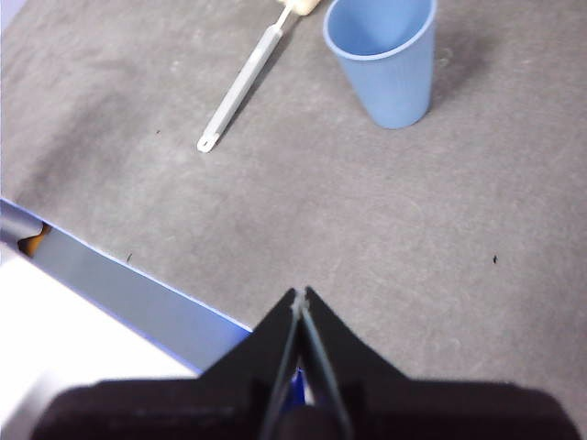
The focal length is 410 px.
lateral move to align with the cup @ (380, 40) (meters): right 0.069
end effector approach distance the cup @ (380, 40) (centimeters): 27.2
